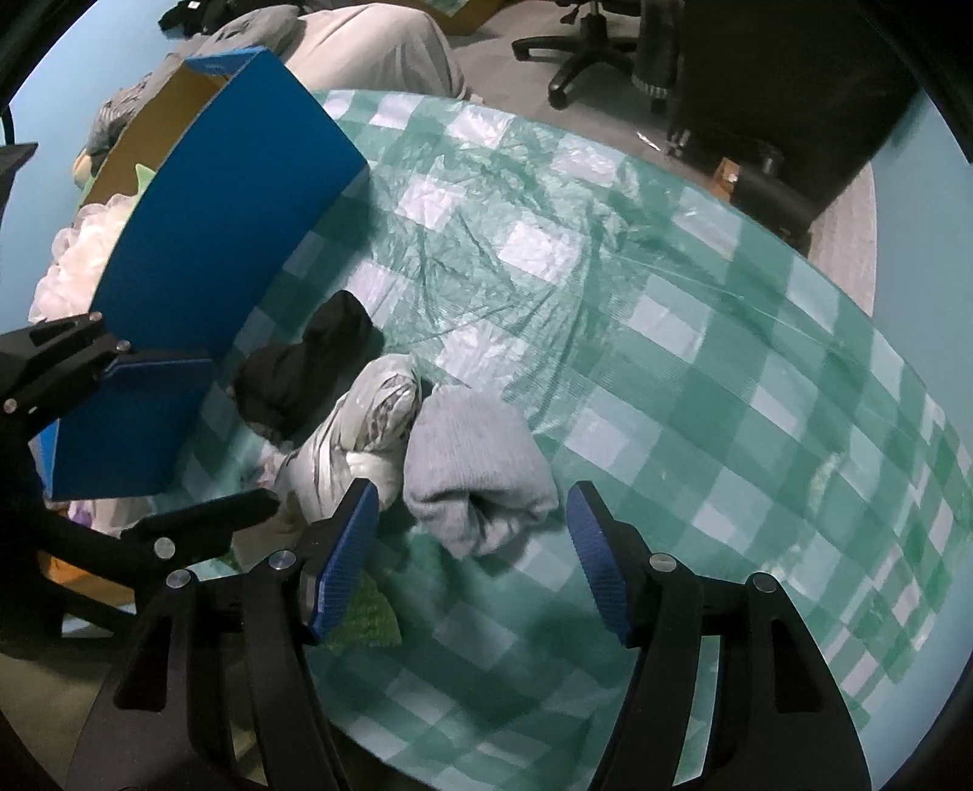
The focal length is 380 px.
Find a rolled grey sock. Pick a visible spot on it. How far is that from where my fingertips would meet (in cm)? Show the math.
Where the fingertips would meet: pixel (473, 499), depth: about 12.9 cm
Rolled grey sock: pixel (475, 480), depth: about 11.0 cm
Ahead = object depth - fingertip depth = 11.0 - 12.9 = -1.9 cm
Right of the fingertips: about 0.0 cm
Down from the fingertips: about -1.1 cm
Straight-line distance = sqrt(ahead^2 + right^2 + down^2) = sqrt((-1.9)^2 + 0.0^2 + (-1.1)^2) = 2.2 cm
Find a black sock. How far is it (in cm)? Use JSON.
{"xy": [303, 378], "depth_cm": 15.4}
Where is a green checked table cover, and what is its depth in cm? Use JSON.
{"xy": [669, 364], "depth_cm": 14.2}
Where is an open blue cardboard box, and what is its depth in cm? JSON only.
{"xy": [213, 243], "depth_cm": 14.9}
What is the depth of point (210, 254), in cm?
15.2
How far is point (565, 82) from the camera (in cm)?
79.6
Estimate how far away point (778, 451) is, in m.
0.124
